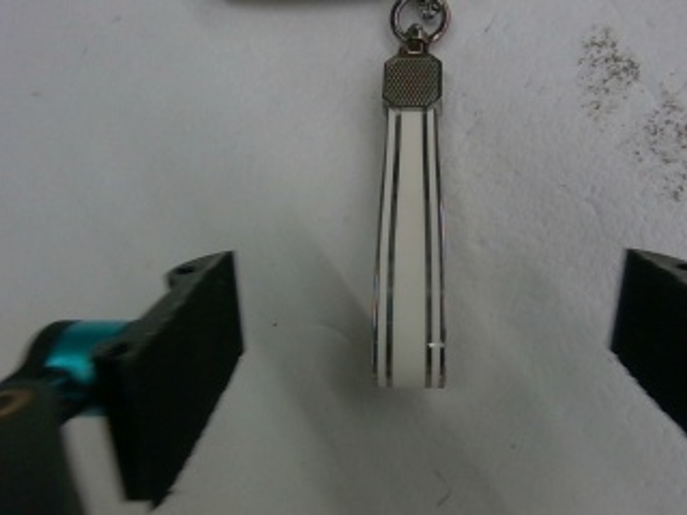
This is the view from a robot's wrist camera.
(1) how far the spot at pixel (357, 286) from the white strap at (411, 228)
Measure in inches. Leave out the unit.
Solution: 1
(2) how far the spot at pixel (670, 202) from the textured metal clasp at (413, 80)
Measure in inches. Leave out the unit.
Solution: 3
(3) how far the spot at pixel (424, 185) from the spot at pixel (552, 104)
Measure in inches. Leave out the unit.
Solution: 2
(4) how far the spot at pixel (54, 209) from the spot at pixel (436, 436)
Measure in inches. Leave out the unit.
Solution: 5
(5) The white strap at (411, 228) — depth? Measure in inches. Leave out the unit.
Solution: 5
